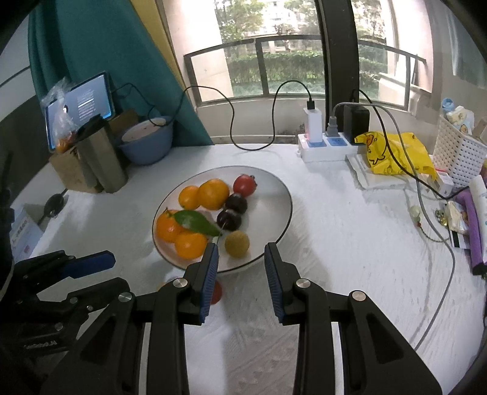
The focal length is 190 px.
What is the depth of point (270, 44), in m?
1.277
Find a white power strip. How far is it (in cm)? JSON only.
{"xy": [335, 148], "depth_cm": 29.1}
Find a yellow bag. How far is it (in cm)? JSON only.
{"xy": [381, 162], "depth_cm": 20.6}
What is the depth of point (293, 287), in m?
0.077
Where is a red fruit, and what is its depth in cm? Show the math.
Location: (244, 185)
Endpoints: (235, 180), (255, 189)
Size in pixels = √((255 - 235)² + (189 - 180)²) = 22 px
Actual size ≈ 3.1 cm
Distance from the camera = focal length × actual size / size in pixels = 190 × 3.1 / 22 = 26.8 cm
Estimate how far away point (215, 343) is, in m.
0.133
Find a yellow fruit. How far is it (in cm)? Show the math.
Location: (213, 192)
Endpoints: (204, 207), (221, 180)
Size in pixels = √((221 - 204)² + (207 - 180)²) = 32 px
Actual size ≈ 4.1 cm
Distance from the camera = focal length × actual size / size in pixels = 190 × 4.1 / 32 = 24.3 cm
